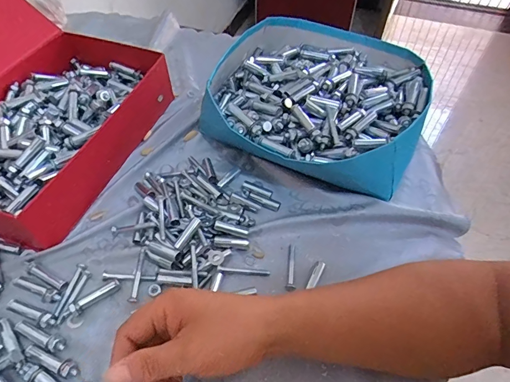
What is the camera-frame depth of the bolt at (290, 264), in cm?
40.1
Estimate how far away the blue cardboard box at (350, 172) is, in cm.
51.0
